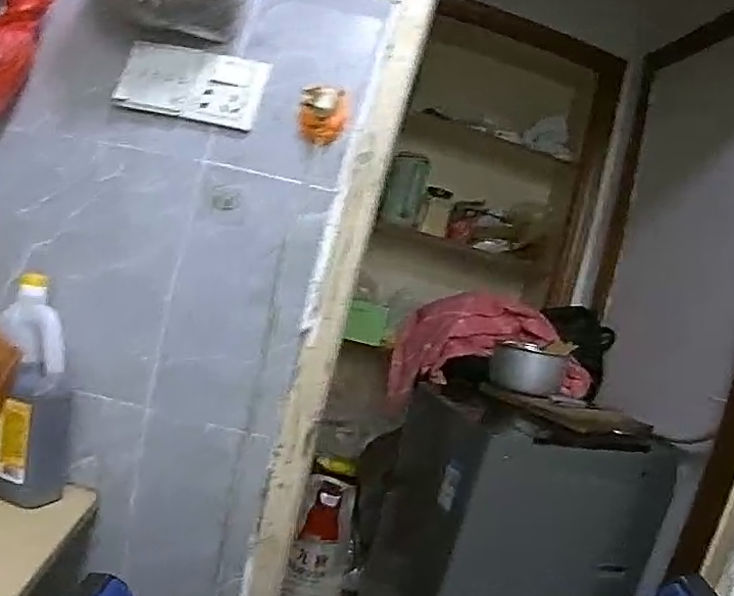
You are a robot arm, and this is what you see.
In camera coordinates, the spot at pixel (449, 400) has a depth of 140 cm.
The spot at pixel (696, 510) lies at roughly 92 cm from the camera.
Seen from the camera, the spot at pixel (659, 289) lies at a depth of 157 cm.
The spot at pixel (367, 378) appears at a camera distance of 205 cm.
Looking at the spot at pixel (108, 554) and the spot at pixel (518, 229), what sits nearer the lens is the spot at pixel (108, 554).
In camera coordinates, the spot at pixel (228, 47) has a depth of 70 cm.
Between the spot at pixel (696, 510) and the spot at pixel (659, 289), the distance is 79 cm.
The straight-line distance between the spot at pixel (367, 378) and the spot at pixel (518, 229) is 72 cm.
